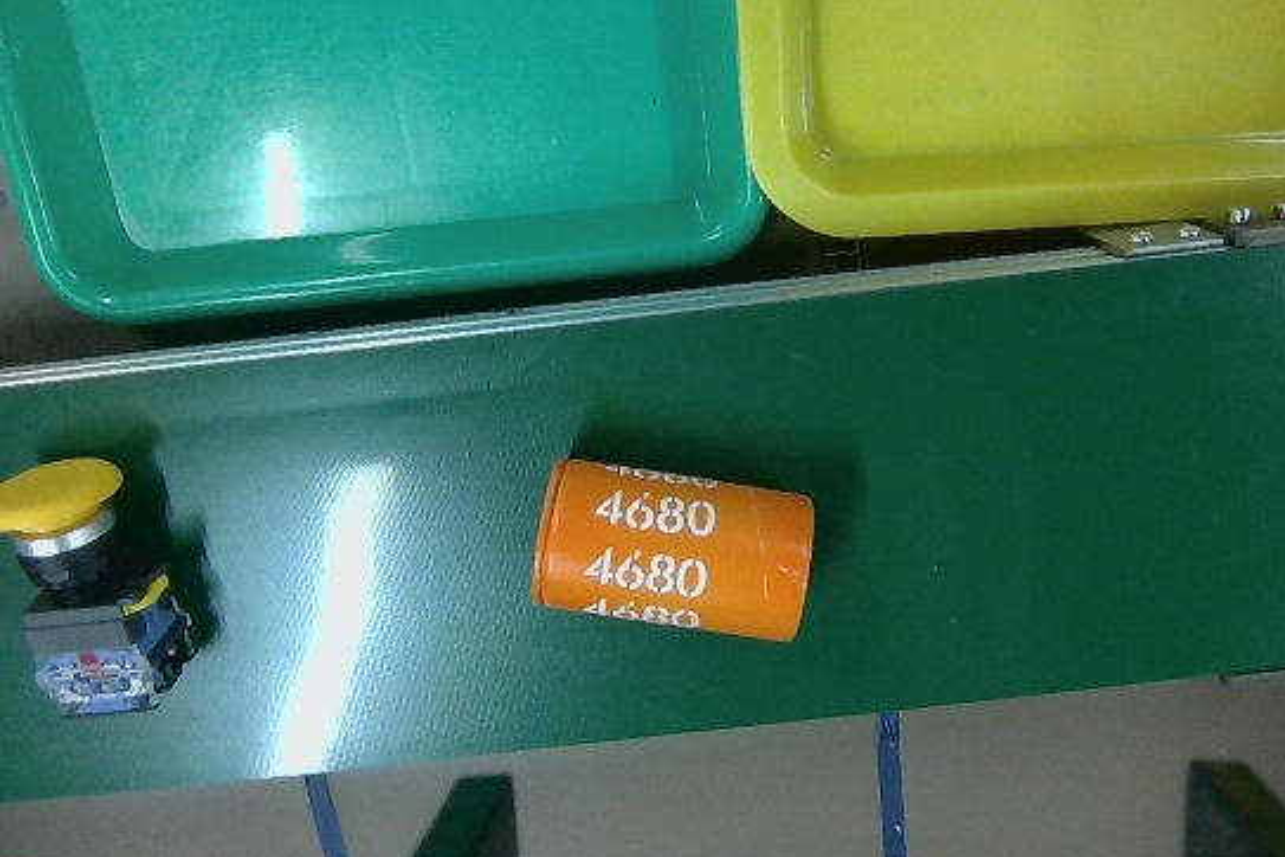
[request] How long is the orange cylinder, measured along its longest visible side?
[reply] ~8.1 centimeters
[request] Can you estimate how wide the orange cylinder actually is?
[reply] ~4.4 centimeters
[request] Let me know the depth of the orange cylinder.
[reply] ~32.9 centimeters
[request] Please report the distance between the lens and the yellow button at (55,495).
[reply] ~33.1 centimeters
